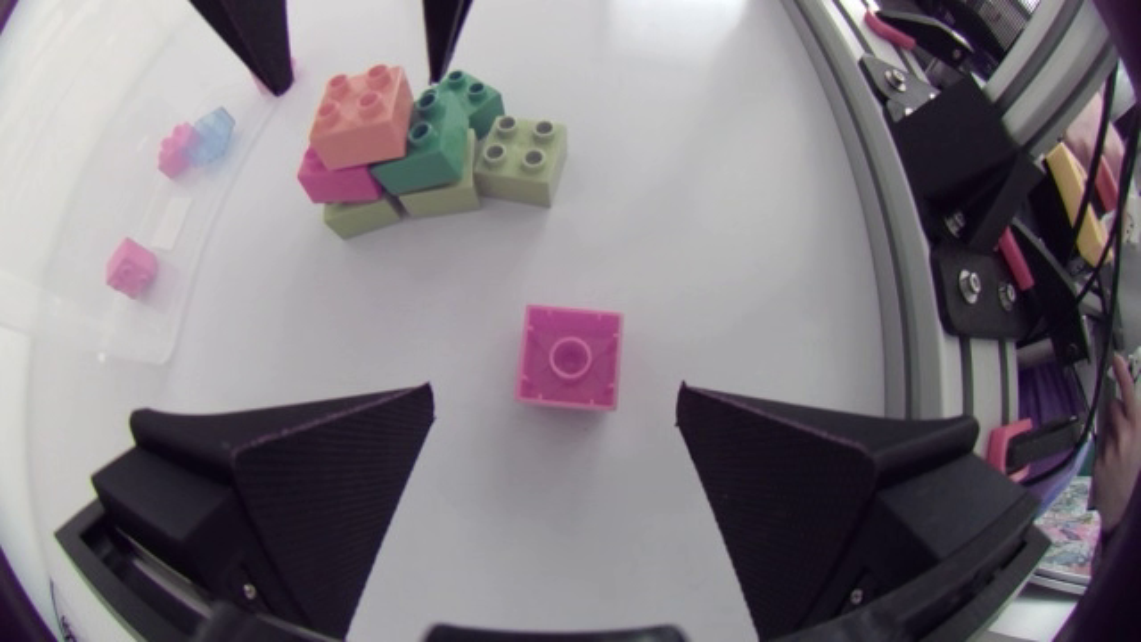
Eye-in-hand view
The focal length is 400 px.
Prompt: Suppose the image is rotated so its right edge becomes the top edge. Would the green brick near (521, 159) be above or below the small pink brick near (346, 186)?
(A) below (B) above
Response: B

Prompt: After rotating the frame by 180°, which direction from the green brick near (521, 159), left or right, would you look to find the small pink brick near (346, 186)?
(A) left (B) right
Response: B

